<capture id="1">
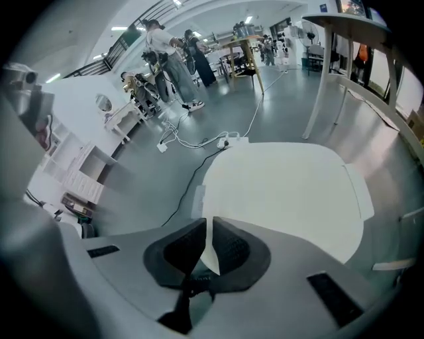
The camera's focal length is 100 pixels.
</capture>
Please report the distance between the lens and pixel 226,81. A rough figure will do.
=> Around 1.9 meters
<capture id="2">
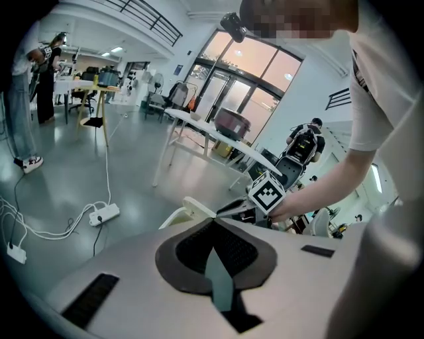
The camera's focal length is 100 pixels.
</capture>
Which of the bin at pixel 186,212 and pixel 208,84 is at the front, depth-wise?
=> The bin at pixel 186,212
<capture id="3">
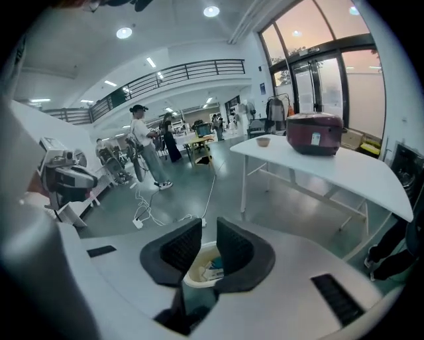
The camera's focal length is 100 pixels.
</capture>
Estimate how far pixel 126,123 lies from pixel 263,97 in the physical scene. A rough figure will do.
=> Around 6.7 meters
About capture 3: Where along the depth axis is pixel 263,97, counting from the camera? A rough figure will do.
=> Around 3.2 meters
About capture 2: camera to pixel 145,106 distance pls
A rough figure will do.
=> Around 3.2 meters
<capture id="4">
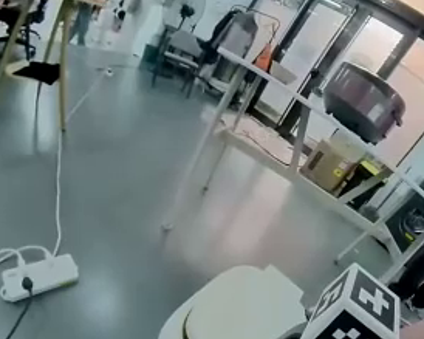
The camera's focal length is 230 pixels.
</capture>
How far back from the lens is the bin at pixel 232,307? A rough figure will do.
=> Around 0.4 meters
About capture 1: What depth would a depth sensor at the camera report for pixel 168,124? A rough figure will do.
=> Around 1.5 meters
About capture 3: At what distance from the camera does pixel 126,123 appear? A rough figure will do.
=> Around 4.2 meters
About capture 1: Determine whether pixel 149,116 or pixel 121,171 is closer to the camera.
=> Pixel 121,171
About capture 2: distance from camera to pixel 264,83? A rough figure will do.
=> Around 2.4 meters
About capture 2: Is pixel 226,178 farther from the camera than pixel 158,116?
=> Nope
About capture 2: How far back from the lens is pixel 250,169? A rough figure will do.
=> Around 2.6 meters
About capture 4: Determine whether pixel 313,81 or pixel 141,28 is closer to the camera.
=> Pixel 313,81
